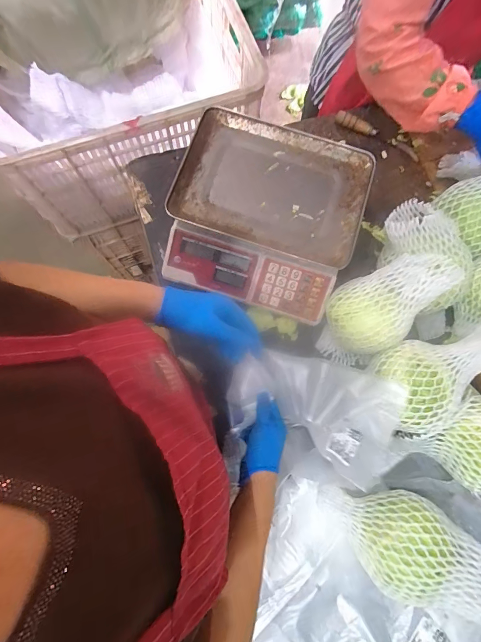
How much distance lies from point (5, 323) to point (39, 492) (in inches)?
4.53

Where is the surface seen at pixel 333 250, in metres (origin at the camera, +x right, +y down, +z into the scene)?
(0.158, -0.119, 0.551)

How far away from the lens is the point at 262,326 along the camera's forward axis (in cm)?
62.0

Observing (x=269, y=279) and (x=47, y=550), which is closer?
(x=47, y=550)

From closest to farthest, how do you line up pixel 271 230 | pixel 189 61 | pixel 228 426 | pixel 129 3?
pixel 228 426 → pixel 271 230 → pixel 129 3 → pixel 189 61

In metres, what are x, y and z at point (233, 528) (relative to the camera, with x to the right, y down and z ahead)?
(-0.009, 0.260, 0.407)

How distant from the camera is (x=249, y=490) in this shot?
43.0 cm

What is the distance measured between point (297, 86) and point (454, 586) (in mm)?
1988

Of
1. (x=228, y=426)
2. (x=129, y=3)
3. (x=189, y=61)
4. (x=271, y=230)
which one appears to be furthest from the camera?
(x=189, y=61)

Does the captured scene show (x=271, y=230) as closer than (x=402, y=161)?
Yes

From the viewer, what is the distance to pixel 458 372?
478mm

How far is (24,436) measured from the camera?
0.201 m

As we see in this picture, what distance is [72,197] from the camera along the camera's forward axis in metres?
0.765

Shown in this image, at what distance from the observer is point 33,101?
2.553ft

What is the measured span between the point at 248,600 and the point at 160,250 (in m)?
0.547

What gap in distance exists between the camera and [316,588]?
52.4cm

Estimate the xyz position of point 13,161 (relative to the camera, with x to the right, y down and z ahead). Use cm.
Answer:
(-42.8, -30.1, 61.3)

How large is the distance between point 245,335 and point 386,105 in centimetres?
52.7

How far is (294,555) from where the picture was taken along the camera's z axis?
21.12 inches

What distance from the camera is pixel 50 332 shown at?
9.73 inches

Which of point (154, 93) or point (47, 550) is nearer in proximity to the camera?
point (47, 550)

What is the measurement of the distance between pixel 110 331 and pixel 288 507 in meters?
0.442

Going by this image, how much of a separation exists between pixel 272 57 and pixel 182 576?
218.3cm
